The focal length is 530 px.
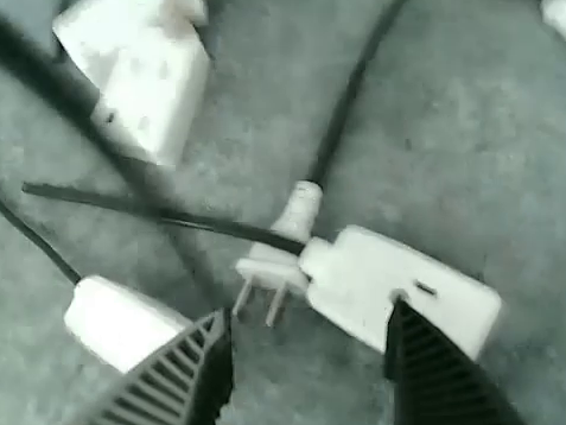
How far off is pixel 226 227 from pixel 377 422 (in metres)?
0.083

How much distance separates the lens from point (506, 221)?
17.1cm

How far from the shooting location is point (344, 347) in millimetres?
170

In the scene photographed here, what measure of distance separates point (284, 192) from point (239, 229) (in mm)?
21

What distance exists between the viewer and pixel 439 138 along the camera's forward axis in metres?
0.186

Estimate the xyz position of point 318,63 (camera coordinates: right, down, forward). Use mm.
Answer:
(14, -58, 210)

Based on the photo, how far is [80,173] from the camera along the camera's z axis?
0.730 feet

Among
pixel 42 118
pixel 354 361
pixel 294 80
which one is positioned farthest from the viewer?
pixel 42 118

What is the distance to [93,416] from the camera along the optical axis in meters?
0.089

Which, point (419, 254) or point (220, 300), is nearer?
point (419, 254)

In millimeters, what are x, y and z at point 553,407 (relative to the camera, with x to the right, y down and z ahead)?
(77, 55, 150)

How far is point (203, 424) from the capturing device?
0.097 m

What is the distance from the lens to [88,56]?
0.705ft

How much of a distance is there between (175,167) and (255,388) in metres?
0.088

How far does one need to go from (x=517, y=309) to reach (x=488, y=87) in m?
0.077

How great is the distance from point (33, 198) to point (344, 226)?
0.132 meters

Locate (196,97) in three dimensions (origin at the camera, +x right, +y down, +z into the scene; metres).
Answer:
(-0.033, -0.044, 0.208)

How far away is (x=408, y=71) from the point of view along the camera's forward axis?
0.198 meters

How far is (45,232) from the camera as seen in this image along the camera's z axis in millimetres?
218

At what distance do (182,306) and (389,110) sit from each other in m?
0.102

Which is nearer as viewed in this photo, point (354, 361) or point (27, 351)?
point (354, 361)

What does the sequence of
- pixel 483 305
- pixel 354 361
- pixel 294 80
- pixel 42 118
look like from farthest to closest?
pixel 42 118 > pixel 294 80 > pixel 354 361 > pixel 483 305
